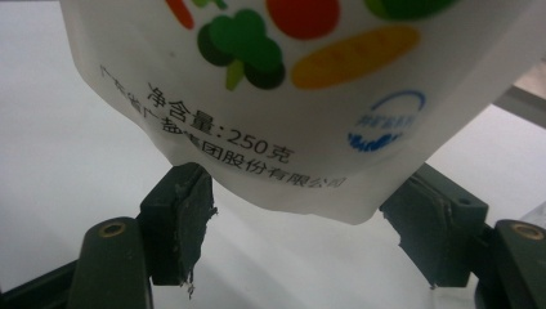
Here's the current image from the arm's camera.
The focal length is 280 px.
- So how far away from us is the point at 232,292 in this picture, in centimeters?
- Maybe 13.2 cm.
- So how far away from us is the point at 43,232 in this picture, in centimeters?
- Maybe 13.2 cm.
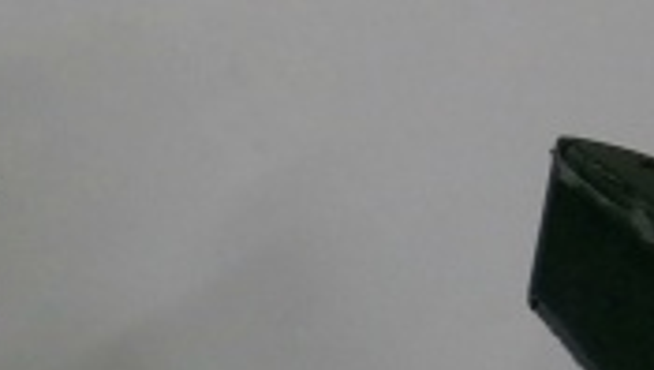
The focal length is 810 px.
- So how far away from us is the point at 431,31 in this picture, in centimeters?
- Maybe 21.7 cm.
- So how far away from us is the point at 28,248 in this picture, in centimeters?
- Maybe 14.6 cm.
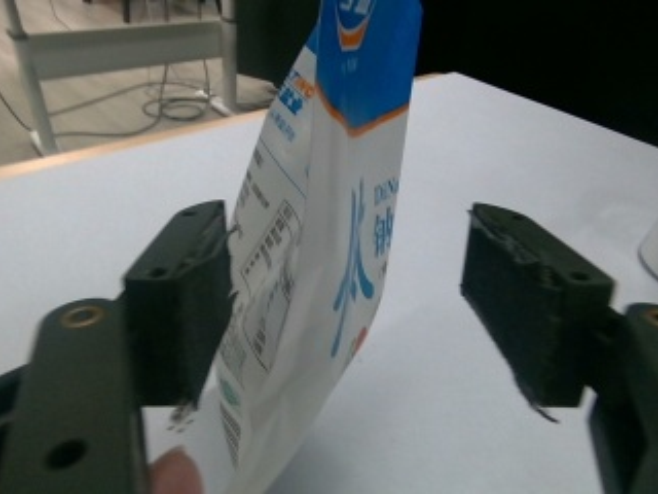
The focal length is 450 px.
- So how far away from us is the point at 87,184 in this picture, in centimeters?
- Maybe 30.8 cm.
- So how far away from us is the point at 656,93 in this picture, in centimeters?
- Maybe 105.3 cm.
